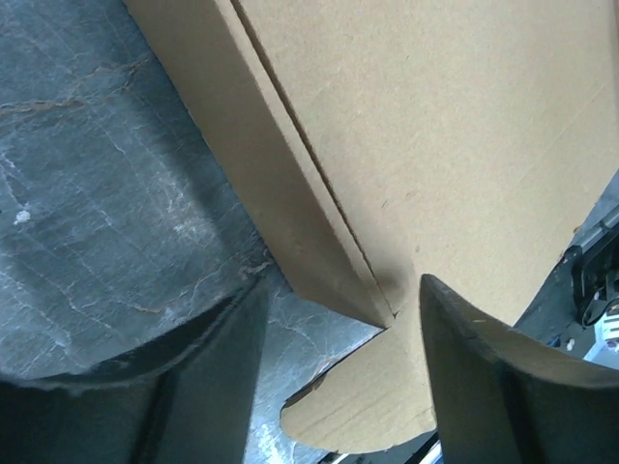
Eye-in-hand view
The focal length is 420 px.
From the viewpoint of this photo, pixel x=185, y=406 is 2.9 inches away.
The distance of pixel x=197, y=362 from pixel x=478, y=240 is about 5.3 inches.
The distance from the camera to pixel x=616, y=205 is 16.7 inches.
